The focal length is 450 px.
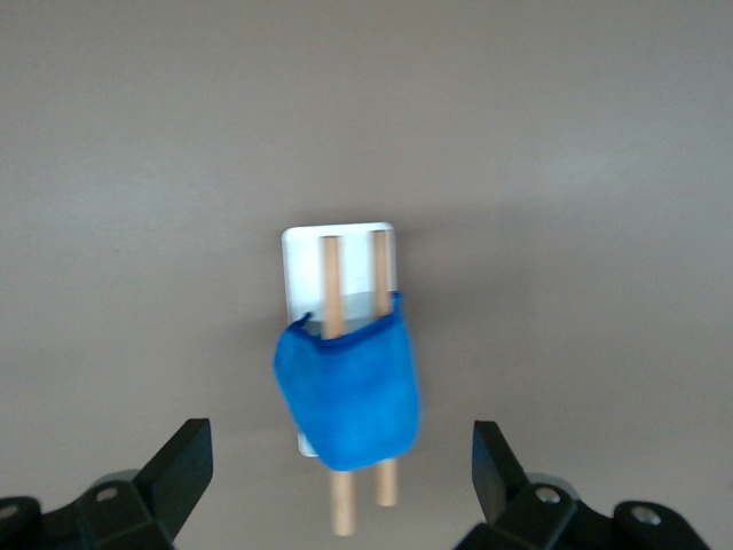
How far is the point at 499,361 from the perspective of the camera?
498 millimetres

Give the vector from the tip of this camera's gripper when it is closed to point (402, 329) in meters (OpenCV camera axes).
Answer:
(0.037, -0.021, 0.203)

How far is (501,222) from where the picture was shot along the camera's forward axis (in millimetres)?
474

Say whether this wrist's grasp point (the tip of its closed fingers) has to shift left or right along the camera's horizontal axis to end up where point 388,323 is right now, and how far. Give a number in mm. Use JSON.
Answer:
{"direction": "right", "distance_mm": 25}

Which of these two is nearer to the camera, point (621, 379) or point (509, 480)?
point (509, 480)

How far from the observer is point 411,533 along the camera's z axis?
1.689 ft

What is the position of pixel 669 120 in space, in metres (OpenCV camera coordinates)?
(0.331, -0.176, 0.487)

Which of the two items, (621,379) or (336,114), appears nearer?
(336,114)

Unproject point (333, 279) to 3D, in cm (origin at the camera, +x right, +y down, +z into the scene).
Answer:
(-2.7, -0.1, 32.8)

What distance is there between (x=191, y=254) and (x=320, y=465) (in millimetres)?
262

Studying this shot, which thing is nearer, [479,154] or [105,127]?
[105,127]

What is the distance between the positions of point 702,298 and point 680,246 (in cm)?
7.3

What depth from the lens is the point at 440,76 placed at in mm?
442

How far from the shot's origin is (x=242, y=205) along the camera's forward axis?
43.1 cm

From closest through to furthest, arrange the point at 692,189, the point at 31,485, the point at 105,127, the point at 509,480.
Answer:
the point at 509,480 → the point at 105,127 → the point at 31,485 → the point at 692,189

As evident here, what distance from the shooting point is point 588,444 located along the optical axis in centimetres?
53.3

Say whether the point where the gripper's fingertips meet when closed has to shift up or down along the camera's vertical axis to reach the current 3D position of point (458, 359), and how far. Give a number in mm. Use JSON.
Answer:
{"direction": "down", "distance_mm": 25}

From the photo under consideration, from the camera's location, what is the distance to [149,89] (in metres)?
0.40

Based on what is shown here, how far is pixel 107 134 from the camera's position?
40.3 cm

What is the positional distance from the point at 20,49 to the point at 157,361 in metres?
0.30

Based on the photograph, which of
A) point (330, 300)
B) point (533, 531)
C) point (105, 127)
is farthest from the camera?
point (105, 127)

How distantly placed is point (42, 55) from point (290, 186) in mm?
238

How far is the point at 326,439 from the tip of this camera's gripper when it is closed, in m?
0.18

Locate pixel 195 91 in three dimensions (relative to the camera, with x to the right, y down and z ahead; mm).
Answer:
(-162, -175, 409)

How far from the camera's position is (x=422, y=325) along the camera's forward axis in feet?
1.56

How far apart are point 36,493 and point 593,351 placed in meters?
0.61

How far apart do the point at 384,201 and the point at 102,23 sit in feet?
0.98
